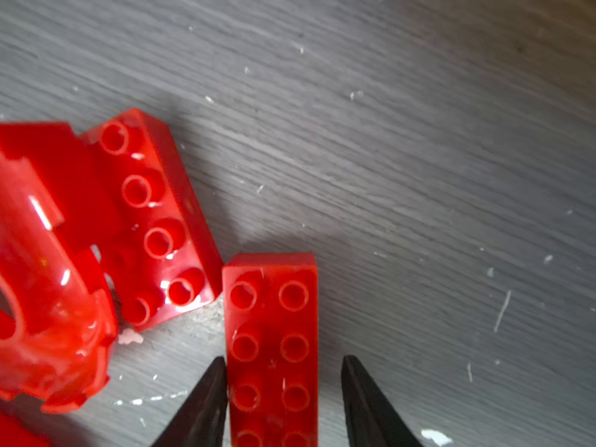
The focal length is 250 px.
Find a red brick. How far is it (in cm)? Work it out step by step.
Location: (274, 329)
Edges: (226, 351), (318, 349)
Size in pixels = sqrt((318 - 226)^2 + (351 - 349)^2) = 92 px
Real size ≈ 2.9 cm
Distance from the camera = focal length * real size / size in pixels = 250 * 2.9 / 92 = 7.9 cm
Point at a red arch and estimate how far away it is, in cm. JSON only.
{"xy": [40, 272], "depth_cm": 7.3}
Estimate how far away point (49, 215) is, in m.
0.06
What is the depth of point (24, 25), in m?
0.09
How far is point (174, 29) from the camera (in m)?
0.09
